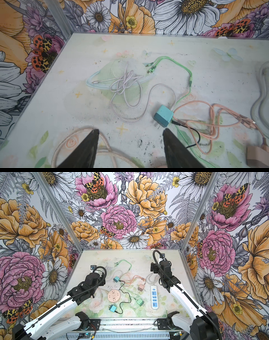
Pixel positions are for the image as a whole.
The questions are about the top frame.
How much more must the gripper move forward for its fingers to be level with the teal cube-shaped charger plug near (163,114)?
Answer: about 13.6 cm
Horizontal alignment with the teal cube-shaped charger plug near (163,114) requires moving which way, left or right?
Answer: right
